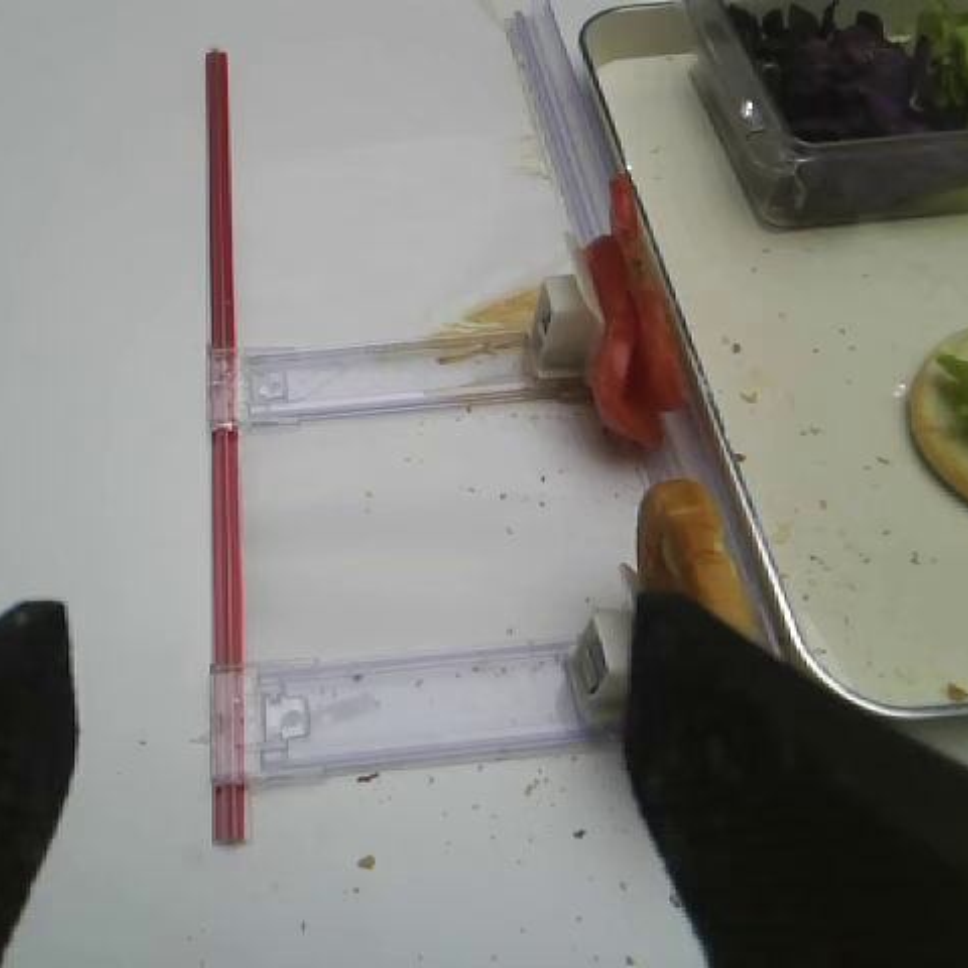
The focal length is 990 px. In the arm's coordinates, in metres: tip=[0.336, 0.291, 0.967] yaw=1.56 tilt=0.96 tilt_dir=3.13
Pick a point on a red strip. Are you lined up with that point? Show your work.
Red strip: pixel (220, 402)
Spot straight below the gripper: (346, 926)
Offset right in the picture ≈ -0.049 m
Offset up in the picture ≈ 0.195 m
Picture right, in the arm's axes = (cos(yaw), sin(yaw)) = (cos(1.56), sin(1.56)) = (0.011, 1.000)
Picture up, in the arm's axes = (-sin(yaw), cos(yaw)) = (-1.000, 0.011)
Move = offset right × picture right + offset up × picture up = -0.049 × (0.011, 1.000) + 0.195 × (-1.000, 0.011) = (-0.196, -0.047) m
Target = tip + move = (0.336, 0.291) + (-0.196, -0.047) = (0.140, 0.244) m
Length of the move = √((-0.196)² + (-0.047)²) = 0.202 m
Lined up (within 0.02 m)? 0.202 ≥ 0.02, so no
